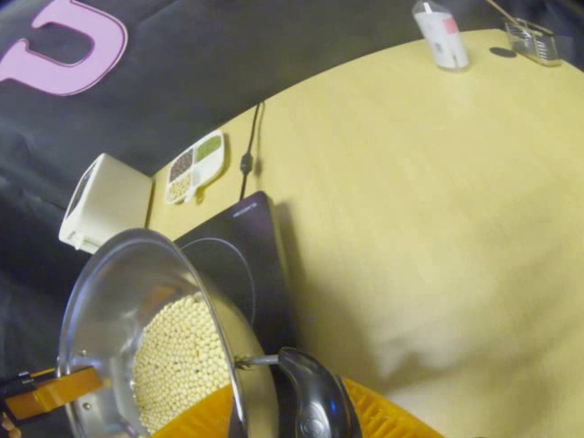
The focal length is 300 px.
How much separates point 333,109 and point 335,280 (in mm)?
328

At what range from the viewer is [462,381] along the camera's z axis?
0.590 feet

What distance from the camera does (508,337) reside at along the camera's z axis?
0.179m

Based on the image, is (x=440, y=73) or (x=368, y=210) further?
(x=440, y=73)

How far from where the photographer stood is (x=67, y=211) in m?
0.504

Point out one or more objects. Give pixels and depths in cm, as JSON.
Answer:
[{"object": "pot", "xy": [136, 338], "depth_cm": 23.8}, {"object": "cooktop", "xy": [235, 267], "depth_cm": 31.4}]

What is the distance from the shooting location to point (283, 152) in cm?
46.2

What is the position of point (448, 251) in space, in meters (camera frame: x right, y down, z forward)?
(0.156, 0.031, 0.252)

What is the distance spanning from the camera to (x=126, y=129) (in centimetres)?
54.9

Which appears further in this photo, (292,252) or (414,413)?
(292,252)

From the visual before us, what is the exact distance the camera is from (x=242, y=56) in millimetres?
473

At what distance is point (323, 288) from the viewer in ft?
1.002

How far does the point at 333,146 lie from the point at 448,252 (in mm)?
242

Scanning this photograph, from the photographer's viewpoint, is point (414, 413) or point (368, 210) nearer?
point (414, 413)

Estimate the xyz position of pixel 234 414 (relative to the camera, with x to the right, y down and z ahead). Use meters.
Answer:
(-0.025, 0.092, 0.092)

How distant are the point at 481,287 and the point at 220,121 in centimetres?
60.6

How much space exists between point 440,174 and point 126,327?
1.287 ft

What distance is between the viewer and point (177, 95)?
517 millimetres
